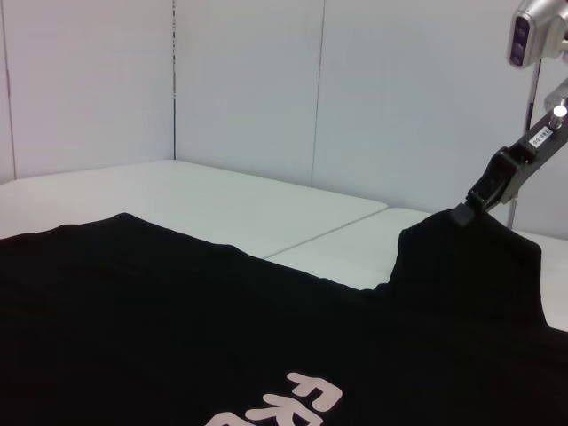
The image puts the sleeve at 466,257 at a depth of 53.1 centimetres.
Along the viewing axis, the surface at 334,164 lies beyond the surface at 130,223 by 27.1 centimetres.
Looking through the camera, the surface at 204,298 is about 53.3 centimetres away.
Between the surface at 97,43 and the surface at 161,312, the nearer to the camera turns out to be the surface at 161,312.
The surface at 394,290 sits 55.8 centimetres from the camera.
